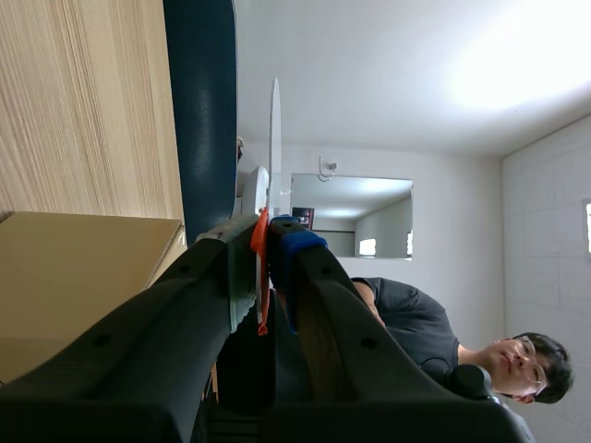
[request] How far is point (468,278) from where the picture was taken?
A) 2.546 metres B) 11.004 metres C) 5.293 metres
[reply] A)
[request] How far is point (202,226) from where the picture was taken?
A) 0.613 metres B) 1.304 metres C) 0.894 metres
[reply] A)
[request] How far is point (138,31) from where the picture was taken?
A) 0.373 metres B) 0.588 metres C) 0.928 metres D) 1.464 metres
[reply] A)
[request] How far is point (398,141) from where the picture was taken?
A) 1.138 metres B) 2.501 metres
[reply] B)
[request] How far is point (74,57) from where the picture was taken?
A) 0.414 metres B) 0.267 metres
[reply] B)
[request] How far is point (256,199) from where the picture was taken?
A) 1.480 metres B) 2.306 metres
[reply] B)
